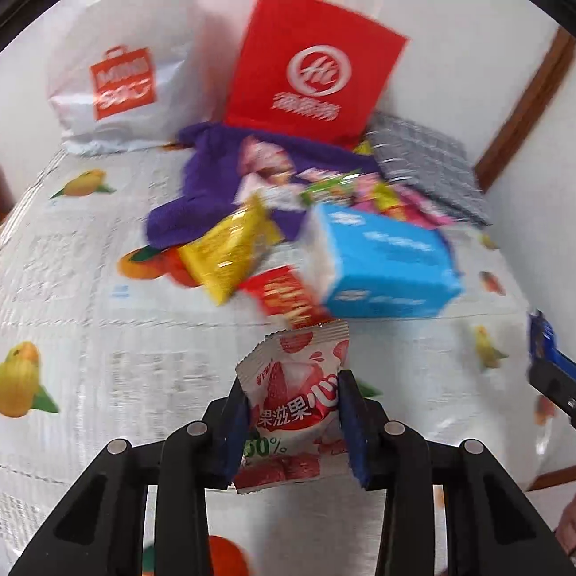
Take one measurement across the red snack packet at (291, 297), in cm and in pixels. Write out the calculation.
True size ≈ 4.0 cm
Endpoints: (268, 316), (306, 286)
Apparent size = √((306 - 268)² + (316 - 286)²) = 48 px
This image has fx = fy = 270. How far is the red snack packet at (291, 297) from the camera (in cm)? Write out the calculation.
Depth = focal length · true size / apparent size = 270 · 4.0 / 48 = 22.5 cm
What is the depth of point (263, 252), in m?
0.237
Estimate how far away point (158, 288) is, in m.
0.203
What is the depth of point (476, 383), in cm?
25.2
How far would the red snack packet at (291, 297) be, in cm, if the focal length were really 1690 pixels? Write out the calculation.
Depth = focal length · true size / apparent size = 1690 · 4.0 / 48 = 140.8 cm
